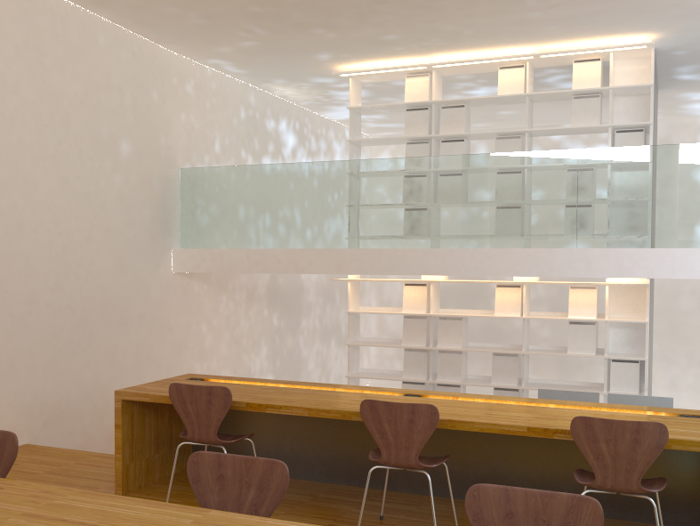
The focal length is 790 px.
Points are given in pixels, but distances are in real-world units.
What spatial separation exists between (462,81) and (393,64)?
1.07 metres

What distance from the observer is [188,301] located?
7.67 metres

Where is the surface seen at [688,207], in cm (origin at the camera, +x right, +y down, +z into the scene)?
(249, -40, 587)

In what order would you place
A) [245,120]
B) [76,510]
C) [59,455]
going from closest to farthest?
[76,510]
[59,455]
[245,120]

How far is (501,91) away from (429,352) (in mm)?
2607

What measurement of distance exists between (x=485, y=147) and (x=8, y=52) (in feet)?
24.8

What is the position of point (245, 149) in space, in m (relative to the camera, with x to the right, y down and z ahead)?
(-1.15, -1.25, 8.72)

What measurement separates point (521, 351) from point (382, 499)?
12.2ft

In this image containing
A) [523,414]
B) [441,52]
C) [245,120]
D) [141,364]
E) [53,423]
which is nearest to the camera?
[523,414]

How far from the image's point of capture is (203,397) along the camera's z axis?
4.11 metres

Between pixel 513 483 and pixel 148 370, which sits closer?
pixel 513 483

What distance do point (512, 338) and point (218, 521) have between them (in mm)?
9745

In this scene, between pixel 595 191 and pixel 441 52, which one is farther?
pixel 441 52

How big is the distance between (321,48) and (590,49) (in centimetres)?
238

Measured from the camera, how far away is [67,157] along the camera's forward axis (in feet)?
20.0

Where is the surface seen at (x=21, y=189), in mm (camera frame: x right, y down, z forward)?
(-2373, -533, 5673)

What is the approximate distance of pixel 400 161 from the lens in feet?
22.0

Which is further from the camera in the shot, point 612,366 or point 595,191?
point 612,366

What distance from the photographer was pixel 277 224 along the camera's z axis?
713cm

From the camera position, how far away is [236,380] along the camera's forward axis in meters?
4.88

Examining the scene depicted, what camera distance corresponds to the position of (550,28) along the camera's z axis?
6.70 m

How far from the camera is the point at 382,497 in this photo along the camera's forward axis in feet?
14.7

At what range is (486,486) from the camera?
2307 mm
